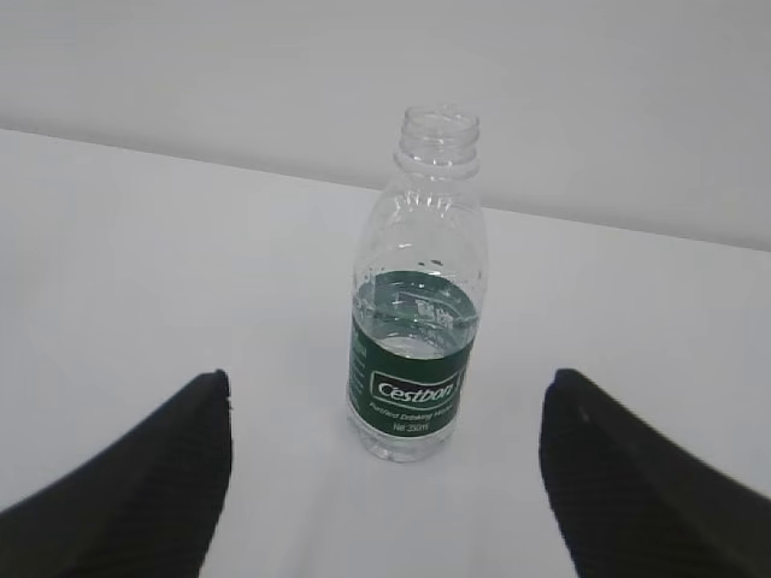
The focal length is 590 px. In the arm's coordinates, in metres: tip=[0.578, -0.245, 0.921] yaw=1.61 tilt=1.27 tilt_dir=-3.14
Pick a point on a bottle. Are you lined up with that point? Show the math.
Bottle: at (416, 349)
Spot straight below the gripper: below the image
Error right in the image ≈ 0.025 m
Error up in the image ≈ 0.087 m
Image right, in the arm's axes = (cos(yaw), sin(yaw)) = (cos(1.61), sin(1.61)) = (-0.039, 0.999)
Image up, in the arm's axes = (-sin(yaw), cos(yaw)) = (-0.999, -0.039)
Move = error right × image right + error up × image up = 0.025 × (-0.039, 0.999) + 0.087 × (-0.999, -0.039) = (-0.088, 0.022) m
New position = tip + move = (0.578, -0.245) + (-0.088, 0.022) = (0.490, -0.223) m
Distance to move = √((-0.088)² + 0.022²) = 0.091 m
Lined up (within 0.02 m)? 0.091 ≥ 0.02, so no
